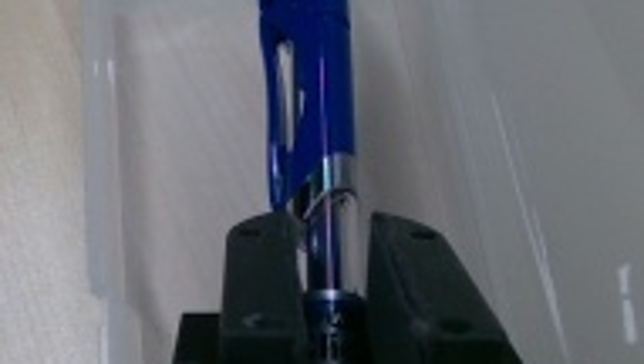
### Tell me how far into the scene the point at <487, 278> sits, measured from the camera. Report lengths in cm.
Looks like 15.0 centimeters.

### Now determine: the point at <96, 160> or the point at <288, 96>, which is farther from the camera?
The point at <96, 160> is deeper.

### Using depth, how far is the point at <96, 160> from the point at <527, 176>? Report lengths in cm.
9.3 centimeters

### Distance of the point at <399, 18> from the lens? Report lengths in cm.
I'd say 17.4 centimeters.

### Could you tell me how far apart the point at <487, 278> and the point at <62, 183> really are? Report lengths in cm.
roughly 9.2 centimeters

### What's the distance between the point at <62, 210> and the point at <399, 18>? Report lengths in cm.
Around 8.8 centimeters.

